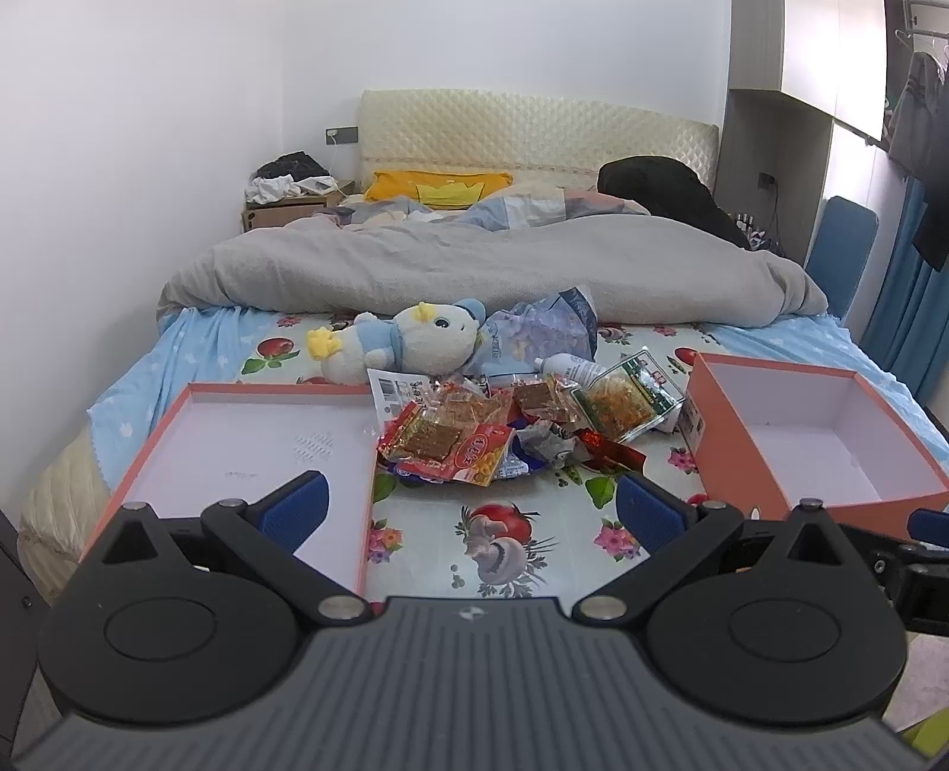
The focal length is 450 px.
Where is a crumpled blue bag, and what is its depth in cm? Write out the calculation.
Location: (547, 332)
Opposite edges: (477, 345), (597, 322)
Span in the image = sqrt((597 - 477)**2 + (345 - 322)**2) = 122 px
Physical span ~ 19.4 cm
Distance = focal length * physical span / span in the image = 450 * 19.4 / 122 = 71.6 cm
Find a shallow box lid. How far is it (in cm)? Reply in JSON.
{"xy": [237, 470], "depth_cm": 47.4}
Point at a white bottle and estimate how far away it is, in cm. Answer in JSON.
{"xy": [569, 369], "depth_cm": 63.1}
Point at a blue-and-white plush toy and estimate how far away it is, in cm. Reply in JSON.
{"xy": [397, 344], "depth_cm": 60.8}
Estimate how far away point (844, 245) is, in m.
1.405
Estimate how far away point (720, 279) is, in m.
0.902
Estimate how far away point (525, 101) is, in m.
1.799
